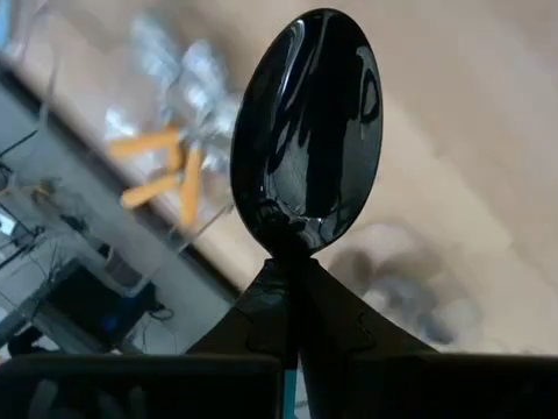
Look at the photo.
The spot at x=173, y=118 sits 0.35 m from the camera.
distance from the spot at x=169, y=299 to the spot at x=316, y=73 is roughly 2.64 m
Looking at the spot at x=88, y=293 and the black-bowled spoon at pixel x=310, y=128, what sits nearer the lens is the black-bowled spoon at pixel x=310, y=128.
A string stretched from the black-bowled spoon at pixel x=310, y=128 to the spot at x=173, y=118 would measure 0.29 m.
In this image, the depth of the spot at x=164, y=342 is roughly 3.00 m.
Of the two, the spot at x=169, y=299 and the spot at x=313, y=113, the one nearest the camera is the spot at x=313, y=113.
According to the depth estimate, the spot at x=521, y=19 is 0.21 m from the camera.
